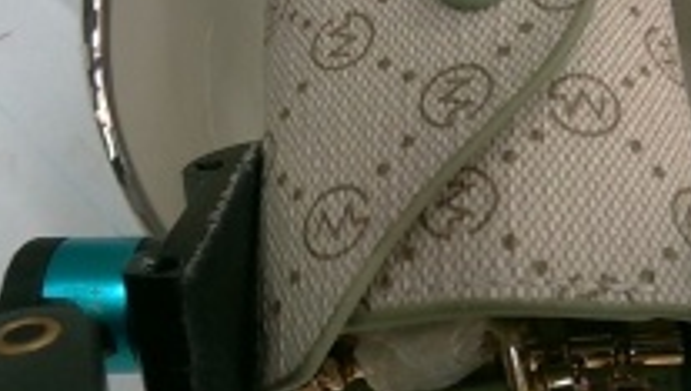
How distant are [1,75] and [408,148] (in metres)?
0.14

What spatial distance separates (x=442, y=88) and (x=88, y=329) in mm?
49

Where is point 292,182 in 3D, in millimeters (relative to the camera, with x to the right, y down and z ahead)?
(-7, -2, 94)

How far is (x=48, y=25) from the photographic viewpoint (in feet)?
0.66

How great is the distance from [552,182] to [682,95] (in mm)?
24

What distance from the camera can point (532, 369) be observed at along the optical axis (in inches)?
3.35

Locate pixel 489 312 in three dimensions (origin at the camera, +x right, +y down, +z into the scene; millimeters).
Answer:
(16, 13, 80)

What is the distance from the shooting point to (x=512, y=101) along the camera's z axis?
3.41 inches

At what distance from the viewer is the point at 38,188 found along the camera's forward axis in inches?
7.18

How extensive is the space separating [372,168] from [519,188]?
1.8 cm

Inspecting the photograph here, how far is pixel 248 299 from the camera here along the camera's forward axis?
9.3cm

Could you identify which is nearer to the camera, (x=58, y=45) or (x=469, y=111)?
(x=469, y=111)

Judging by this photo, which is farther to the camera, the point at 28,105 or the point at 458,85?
the point at 28,105

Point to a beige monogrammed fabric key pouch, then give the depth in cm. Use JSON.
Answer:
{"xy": [475, 85], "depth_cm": 8.9}

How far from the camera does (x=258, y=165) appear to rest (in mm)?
100

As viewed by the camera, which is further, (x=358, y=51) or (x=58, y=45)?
(x=58, y=45)

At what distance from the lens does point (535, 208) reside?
0.269 feet

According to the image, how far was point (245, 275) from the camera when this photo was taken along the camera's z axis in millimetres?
91
